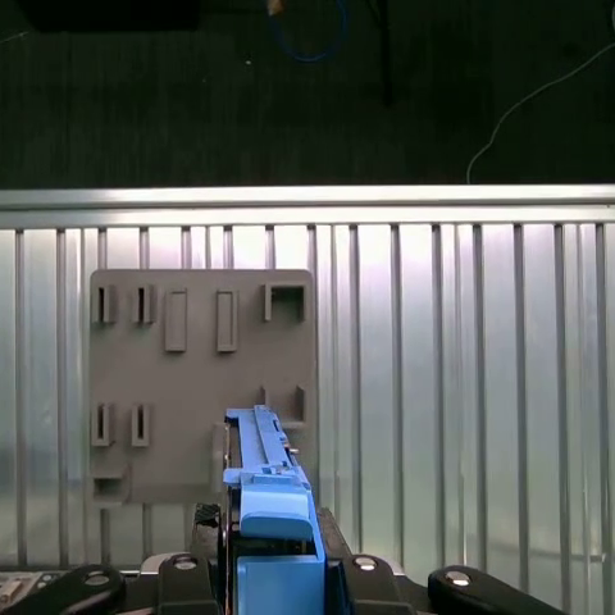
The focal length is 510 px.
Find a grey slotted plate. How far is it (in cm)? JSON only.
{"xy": [196, 372], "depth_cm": 46.8}
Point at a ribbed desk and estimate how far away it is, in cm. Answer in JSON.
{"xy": [464, 386], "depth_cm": 48.2}
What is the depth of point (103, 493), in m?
0.442
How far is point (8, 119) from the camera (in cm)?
129.5
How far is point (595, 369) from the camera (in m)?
0.483
